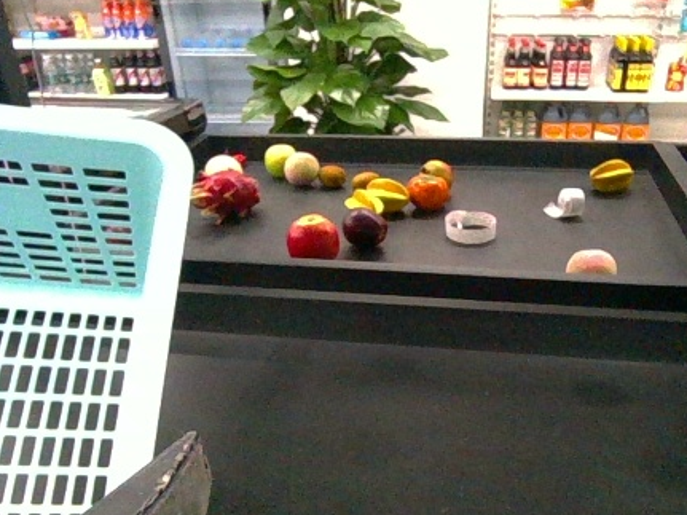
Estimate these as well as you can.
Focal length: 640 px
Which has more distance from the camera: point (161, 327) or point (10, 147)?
Point (10, 147), I'd say.
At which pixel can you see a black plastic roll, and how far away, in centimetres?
The camera can't see the black plastic roll from here.
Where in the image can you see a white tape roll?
(471, 227)
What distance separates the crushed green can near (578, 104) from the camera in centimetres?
There isn't a crushed green can in this view.
